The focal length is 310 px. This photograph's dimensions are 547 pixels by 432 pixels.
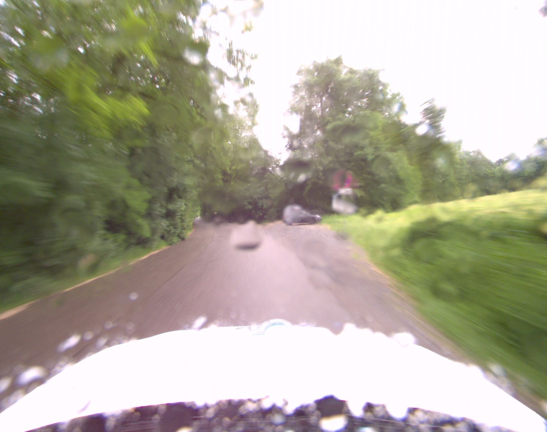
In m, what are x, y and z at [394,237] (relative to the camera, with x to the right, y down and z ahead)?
(3.51, 0.61, 9.41)

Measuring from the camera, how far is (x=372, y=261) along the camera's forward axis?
350 inches

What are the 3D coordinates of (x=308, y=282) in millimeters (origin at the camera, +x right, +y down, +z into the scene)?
(702, 1322, 6512)

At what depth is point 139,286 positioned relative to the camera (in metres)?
6.66

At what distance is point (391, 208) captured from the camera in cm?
3751

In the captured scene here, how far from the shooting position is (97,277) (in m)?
8.66

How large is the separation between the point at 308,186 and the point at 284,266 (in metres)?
31.7

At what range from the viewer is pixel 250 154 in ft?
152

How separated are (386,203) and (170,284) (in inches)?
1333

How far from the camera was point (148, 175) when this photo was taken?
15.1 meters

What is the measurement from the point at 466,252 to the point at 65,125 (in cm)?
794

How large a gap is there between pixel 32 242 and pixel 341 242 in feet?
35.7

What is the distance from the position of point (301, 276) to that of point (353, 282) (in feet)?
3.58

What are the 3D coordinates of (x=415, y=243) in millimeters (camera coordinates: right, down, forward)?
(4008, 762, 9192)

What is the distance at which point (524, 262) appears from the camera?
18.6 feet

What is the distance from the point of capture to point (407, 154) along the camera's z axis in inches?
377

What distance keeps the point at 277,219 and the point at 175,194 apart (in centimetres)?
2423

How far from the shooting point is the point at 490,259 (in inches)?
218

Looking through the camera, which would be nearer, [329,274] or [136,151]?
[329,274]

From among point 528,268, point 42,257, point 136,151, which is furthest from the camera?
point 136,151

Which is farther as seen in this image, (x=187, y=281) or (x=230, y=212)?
(x=230, y=212)

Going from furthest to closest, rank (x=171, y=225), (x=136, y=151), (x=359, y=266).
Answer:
1. (x=136, y=151)
2. (x=171, y=225)
3. (x=359, y=266)
